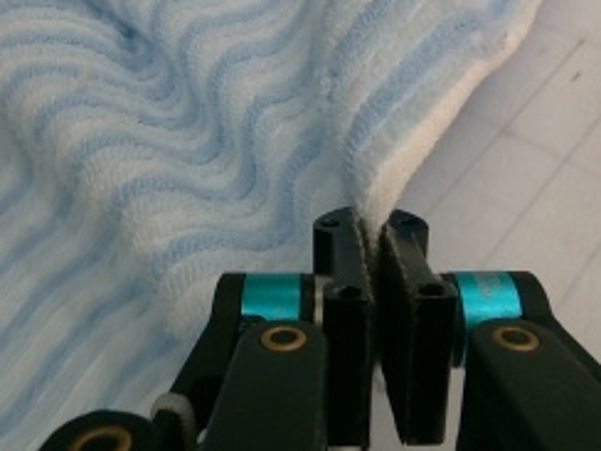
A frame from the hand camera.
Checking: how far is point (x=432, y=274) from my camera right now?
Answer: ~8.1 cm
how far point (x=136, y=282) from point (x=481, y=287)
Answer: ~8.2 cm
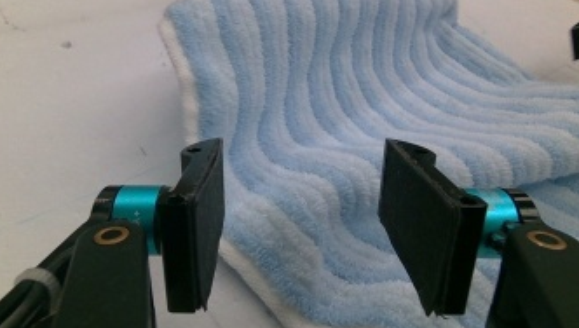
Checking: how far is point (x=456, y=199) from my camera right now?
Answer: ~7.4 cm
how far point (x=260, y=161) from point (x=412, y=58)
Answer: ~12.6 cm
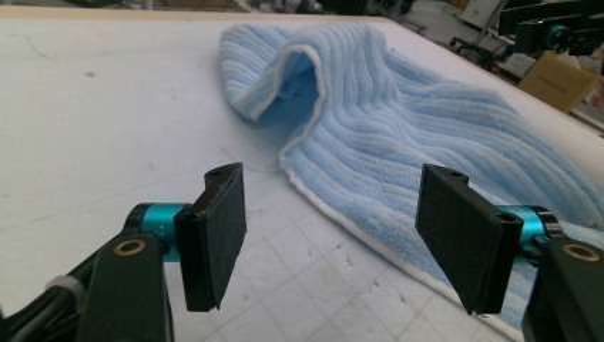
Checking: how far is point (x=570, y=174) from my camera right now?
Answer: ~21.6 cm
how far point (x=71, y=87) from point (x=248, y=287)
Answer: ~17.6 cm
